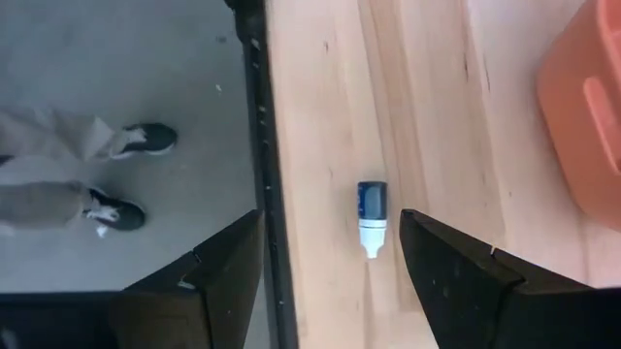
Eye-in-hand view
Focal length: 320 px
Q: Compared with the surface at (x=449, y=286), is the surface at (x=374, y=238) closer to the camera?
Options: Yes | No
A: No
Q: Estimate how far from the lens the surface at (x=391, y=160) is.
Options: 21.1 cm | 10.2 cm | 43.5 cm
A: 21.1 cm
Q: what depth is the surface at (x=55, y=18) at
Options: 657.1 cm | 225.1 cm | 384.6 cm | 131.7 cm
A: 131.7 cm
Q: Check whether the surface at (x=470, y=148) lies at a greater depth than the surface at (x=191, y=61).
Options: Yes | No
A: No
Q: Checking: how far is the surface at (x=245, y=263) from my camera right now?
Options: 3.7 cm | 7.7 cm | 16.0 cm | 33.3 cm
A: 7.7 cm
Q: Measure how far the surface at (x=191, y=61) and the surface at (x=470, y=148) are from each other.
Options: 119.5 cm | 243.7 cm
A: 119.5 cm
